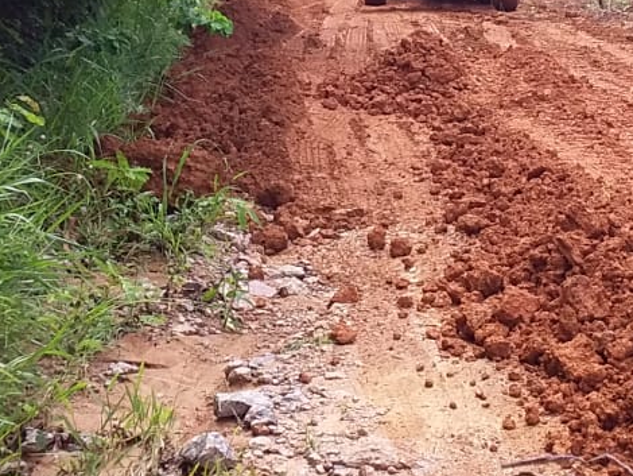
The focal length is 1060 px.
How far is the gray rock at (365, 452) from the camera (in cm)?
343.2
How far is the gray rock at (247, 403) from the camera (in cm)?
372.7
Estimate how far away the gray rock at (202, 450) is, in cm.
336.9
